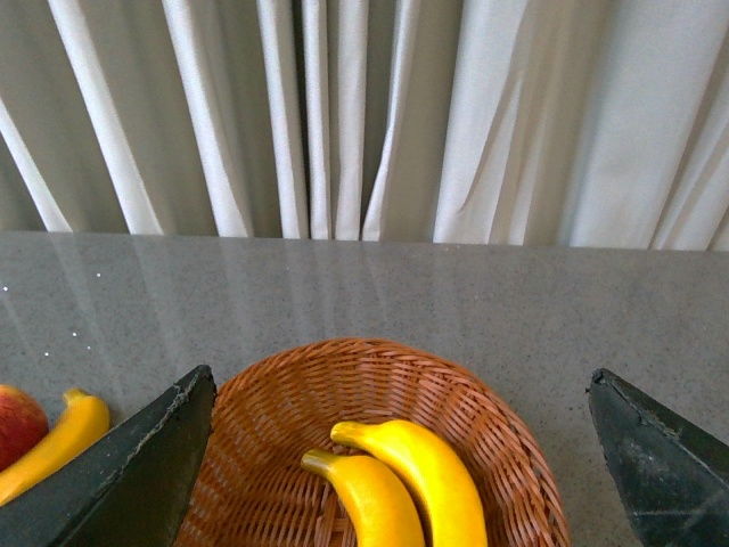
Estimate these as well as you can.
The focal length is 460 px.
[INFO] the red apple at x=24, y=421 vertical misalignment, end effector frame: Down by 0.18m.
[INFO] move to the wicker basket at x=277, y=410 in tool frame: Left by 0.07m, down by 0.19m, forward by 0.17m.
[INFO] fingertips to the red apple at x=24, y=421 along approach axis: 0.15m.
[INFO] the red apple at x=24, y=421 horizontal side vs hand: Left.
